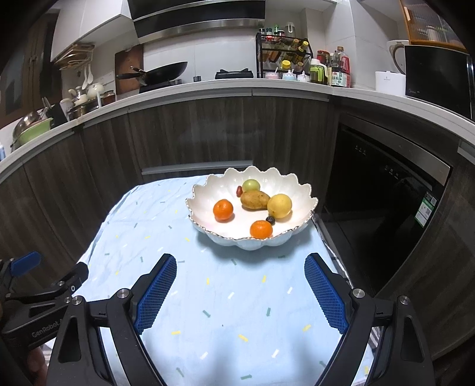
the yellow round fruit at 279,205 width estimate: 57 mm.
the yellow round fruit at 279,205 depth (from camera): 390 mm.
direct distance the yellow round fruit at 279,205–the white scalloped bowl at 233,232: 115 mm.
